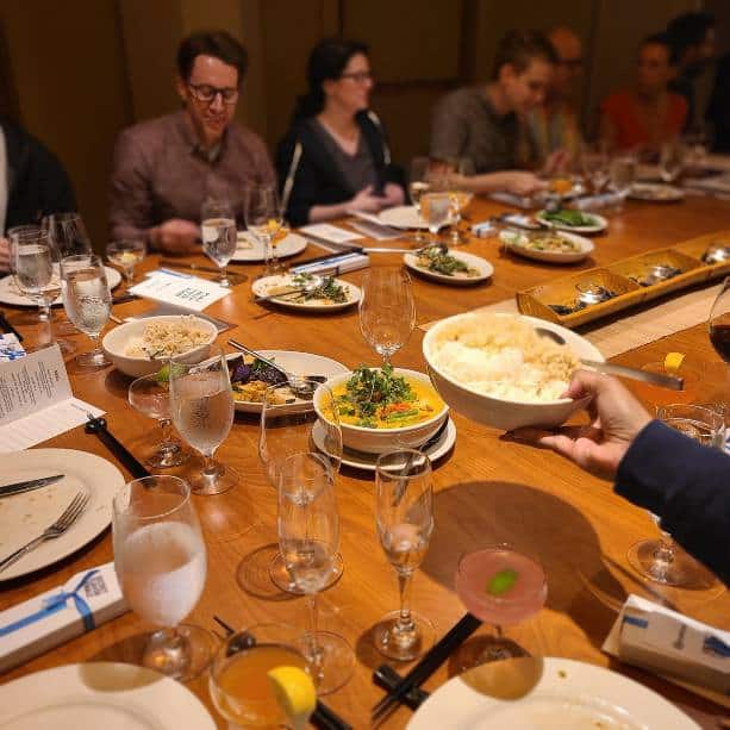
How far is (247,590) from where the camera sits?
94 cm

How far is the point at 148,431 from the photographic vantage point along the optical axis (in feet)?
4.25

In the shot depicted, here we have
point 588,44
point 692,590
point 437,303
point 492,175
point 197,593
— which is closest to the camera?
point 197,593

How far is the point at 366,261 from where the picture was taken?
2.15 meters

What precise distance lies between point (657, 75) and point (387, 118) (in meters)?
1.87

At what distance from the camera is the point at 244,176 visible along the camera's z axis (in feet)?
9.76

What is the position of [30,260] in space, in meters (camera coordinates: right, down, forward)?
(-0.78, -0.24, 1.57)

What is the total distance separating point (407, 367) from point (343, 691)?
2.71ft

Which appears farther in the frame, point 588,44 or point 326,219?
point 588,44

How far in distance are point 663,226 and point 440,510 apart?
2.04 meters

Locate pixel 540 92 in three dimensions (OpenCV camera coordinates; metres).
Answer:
(0.91, -1.42, 3.53)

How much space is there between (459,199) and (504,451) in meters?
1.48

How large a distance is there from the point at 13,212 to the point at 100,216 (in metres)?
1.60

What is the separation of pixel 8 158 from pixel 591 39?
16.7 feet

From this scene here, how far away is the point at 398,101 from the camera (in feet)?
16.8

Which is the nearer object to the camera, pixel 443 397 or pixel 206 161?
pixel 443 397

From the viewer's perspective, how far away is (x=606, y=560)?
0.98m

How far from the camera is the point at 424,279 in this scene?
2.08 m

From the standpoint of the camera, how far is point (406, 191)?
369cm

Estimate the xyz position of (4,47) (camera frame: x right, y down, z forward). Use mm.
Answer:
(-1833, -1615, 3441)

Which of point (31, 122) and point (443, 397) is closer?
point (443, 397)

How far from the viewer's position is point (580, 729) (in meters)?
0.73

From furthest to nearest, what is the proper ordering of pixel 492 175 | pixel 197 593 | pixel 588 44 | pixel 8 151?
pixel 588 44
pixel 492 175
pixel 8 151
pixel 197 593
